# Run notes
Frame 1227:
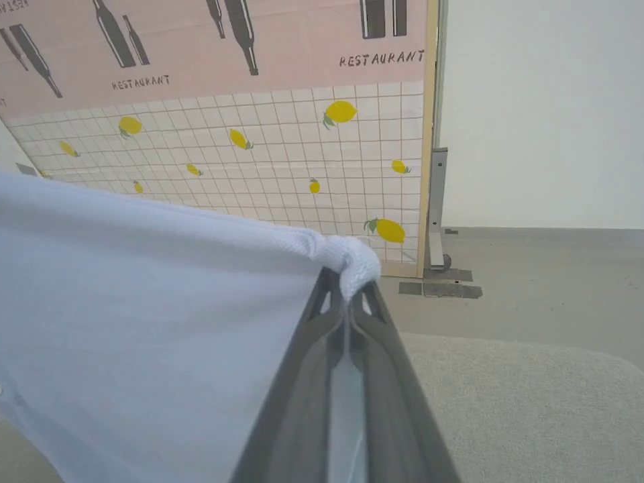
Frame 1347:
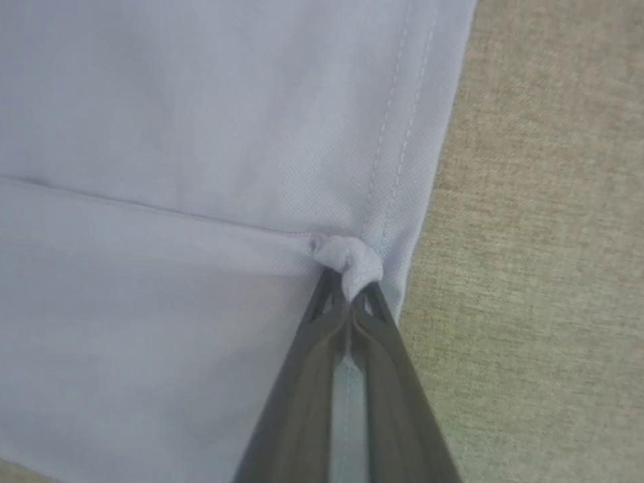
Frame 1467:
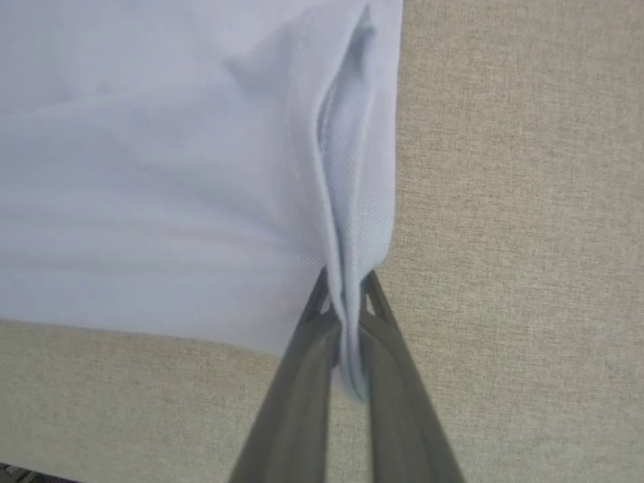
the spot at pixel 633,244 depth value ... 0.162m
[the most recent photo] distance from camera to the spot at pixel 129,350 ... 0.180m
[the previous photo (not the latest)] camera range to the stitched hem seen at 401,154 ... 0.091m
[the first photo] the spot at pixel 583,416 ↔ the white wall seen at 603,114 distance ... 0.779m
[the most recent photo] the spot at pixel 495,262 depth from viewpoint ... 0.166m
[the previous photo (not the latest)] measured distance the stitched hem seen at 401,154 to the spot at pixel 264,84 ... 0.043m
